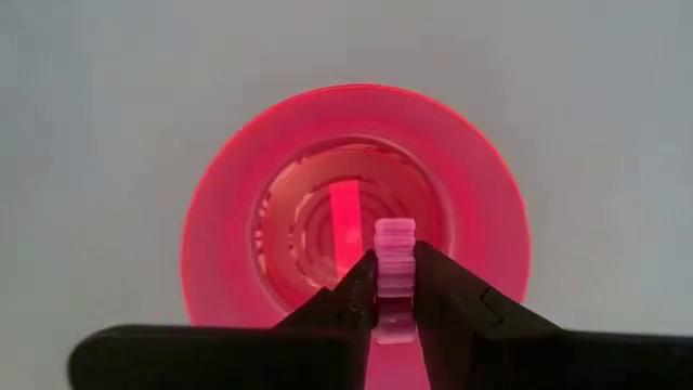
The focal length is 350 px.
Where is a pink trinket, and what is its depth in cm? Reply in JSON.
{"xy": [394, 258], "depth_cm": 9.4}
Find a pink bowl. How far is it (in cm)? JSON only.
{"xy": [365, 204], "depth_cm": 15.8}
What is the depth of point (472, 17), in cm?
15.5
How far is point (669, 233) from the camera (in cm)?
17.9
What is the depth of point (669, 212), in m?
0.177
